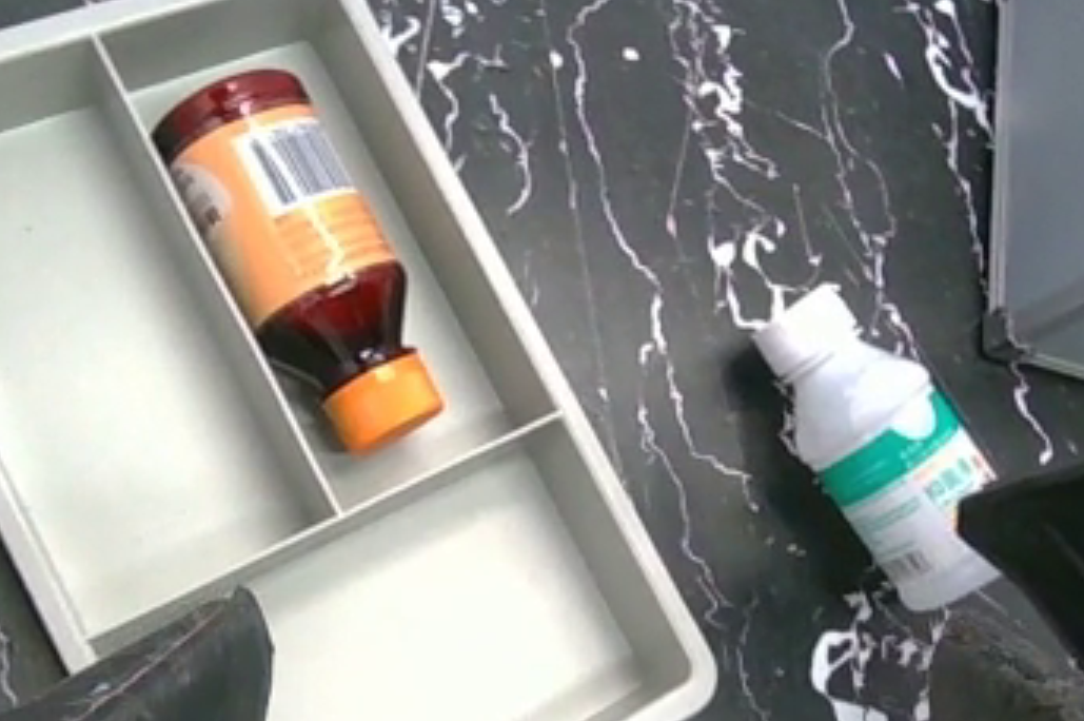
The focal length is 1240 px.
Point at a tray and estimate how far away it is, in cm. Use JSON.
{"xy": [485, 634], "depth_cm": 35.0}
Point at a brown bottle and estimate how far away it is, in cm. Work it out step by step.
Pixel: (308, 264)
Edge pixels: (212, 87), (401, 434)
Size in the image = √((401 − 212)² + (434 − 87)²) = 395 px
Real size ≈ 10.0 cm
Distance = focal length × real size / size in the image = 1240 × 10.0 / 395 = 31.4 cm
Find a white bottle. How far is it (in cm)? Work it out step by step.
Pixel: (876, 434)
Edge pixels: (787, 308), (984, 583)
Size in the image = √((984 − 787)² + (583 − 308)²) = 338 px
Real size ≈ 10.1 cm
Distance = focal length × real size / size in the image = 1240 × 10.1 / 338 = 37.1 cm
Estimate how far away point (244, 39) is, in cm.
35.5
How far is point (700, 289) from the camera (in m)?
0.398
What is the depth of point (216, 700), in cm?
13.2
